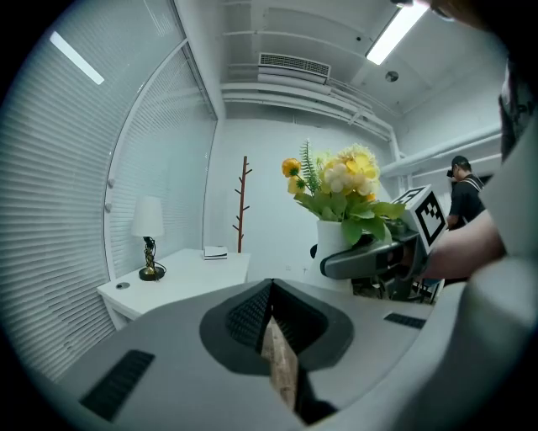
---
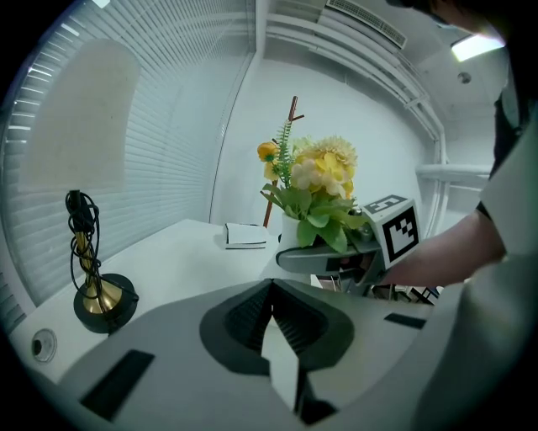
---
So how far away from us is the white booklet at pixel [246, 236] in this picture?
0.45 m.

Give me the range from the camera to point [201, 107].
0.49 m.

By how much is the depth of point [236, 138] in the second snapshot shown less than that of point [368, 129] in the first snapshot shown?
0.48 m.

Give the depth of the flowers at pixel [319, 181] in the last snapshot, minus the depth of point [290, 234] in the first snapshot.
-1.56 m.

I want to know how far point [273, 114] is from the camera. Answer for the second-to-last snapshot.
1.74 m.

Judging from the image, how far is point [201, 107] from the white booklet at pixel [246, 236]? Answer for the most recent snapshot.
0.69 m.

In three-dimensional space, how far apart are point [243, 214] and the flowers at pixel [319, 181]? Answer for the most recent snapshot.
1.16 m.

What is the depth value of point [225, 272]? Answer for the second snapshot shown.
0.32 m.

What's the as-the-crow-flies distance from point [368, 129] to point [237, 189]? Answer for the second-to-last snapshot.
2.40 m.

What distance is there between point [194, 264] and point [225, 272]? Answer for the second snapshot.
0.09 m.

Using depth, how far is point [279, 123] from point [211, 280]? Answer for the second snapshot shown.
1.38 m.

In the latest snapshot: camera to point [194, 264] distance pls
0.31 m.

